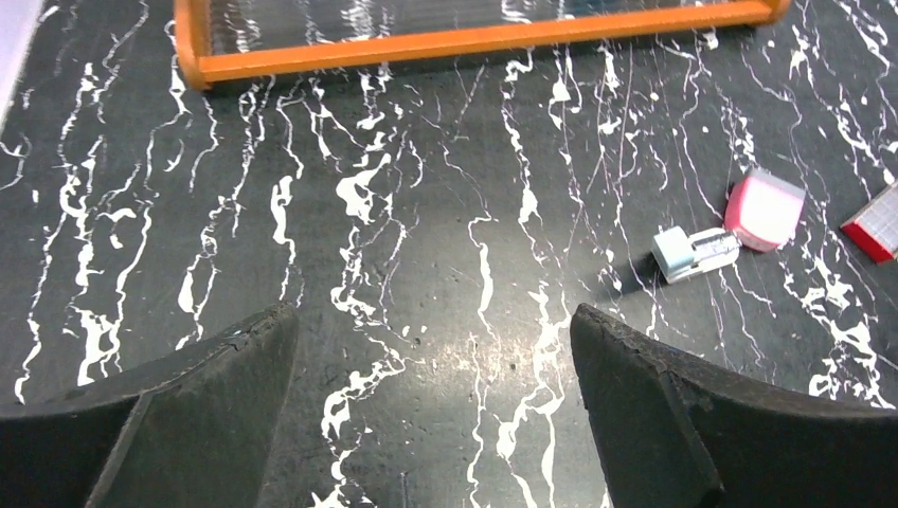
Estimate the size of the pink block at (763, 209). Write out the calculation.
True span ≈ 5.7 cm
Endpoints: (749, 248), (776, 177)
Span in the image = √((776 − 749)² + (248 − 177)²) = 76 px
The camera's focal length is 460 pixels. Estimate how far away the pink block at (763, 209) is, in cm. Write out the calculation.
Depth = focal length × true span / span in the image = 460 × 5.7 / 76 = 34.5 cm
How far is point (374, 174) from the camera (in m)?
0.337
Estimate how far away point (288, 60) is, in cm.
33.8
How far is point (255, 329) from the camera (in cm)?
11.6
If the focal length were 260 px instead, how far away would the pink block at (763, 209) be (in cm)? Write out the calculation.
Depth = focal length × true span / span in the image = 260 × 5.7 / 76 = 19.5 cm
